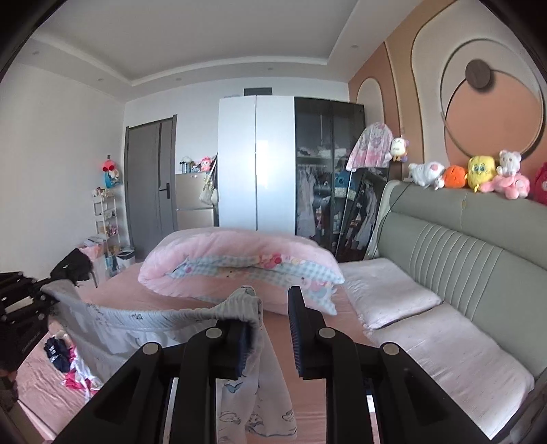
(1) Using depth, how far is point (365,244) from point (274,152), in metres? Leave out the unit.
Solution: 1.46
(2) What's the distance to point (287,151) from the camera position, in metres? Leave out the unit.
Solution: 1.97
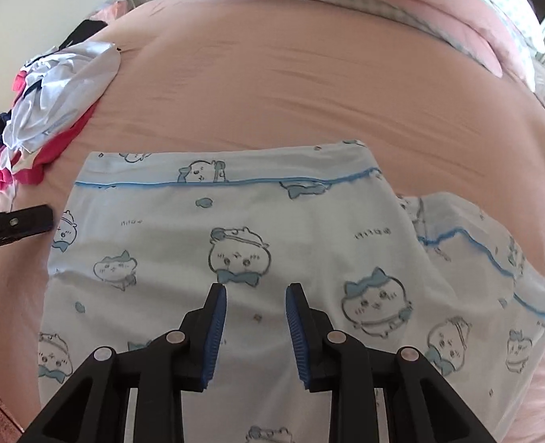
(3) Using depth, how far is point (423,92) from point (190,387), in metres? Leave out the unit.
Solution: 0.33
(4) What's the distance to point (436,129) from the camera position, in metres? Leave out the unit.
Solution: 0.20
